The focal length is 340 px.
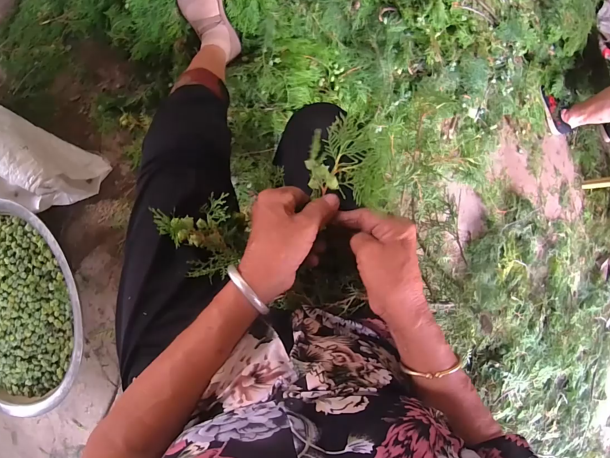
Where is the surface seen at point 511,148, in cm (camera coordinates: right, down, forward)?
(62.7, -24.2, 87.5)

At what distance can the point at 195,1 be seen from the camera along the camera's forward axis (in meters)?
0.555

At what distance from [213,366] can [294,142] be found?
11.50 inches

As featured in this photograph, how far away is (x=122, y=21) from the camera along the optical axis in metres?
0.583

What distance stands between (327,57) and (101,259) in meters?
0.669

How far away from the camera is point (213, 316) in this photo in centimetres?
27.1

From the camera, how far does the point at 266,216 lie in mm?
306

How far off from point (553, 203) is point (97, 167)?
51.54 inches

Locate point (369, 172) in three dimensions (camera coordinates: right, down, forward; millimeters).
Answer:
(58, -50, 297)

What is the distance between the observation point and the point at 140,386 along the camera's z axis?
233 millimetres

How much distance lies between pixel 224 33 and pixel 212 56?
0.242 feet

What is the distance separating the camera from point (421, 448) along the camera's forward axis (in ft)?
0.642

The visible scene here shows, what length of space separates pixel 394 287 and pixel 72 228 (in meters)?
0.717

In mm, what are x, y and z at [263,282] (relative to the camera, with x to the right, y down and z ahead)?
(-35, 46, 288)

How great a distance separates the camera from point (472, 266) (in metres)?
0.798

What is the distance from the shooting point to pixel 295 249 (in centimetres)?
30.4

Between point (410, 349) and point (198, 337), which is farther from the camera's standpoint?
point (410, 349)

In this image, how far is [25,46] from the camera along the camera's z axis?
1.904 ft

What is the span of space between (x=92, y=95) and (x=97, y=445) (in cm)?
76.1
